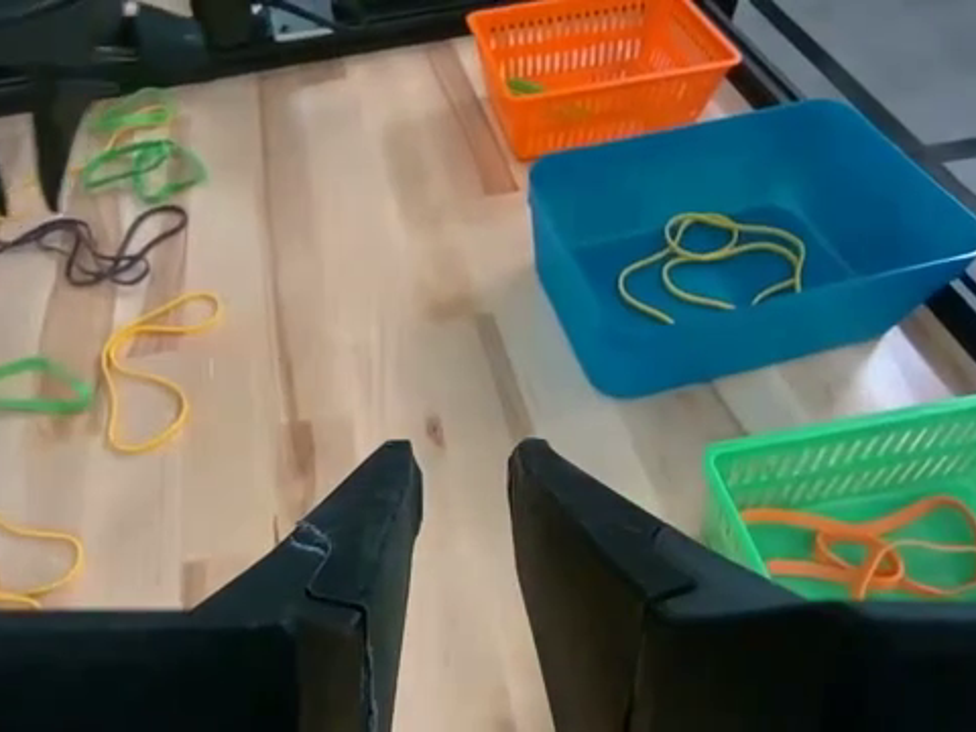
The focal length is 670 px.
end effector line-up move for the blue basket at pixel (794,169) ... 21.6 cm to the right and 2.4 cm up
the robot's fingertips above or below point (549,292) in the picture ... Below
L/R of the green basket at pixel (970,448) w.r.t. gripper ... Right
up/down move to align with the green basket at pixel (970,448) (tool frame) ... 7.7 cm down
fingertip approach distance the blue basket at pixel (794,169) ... 30.8 cm
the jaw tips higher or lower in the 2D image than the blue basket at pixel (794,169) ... Lower
